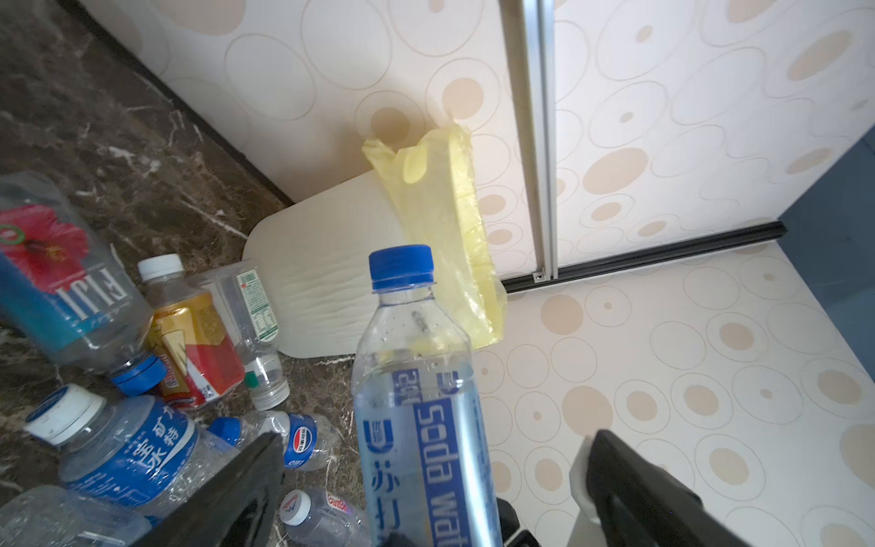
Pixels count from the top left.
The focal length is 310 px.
In the real world, the longest dimension of the blue cap near (402, 266) is about 3.1 cm.
From where the picture was taken, the blue cap near (402, 266) is about 14.4 cm away.
The bottle near (426, 473) sits 12.7 cm from the camera.
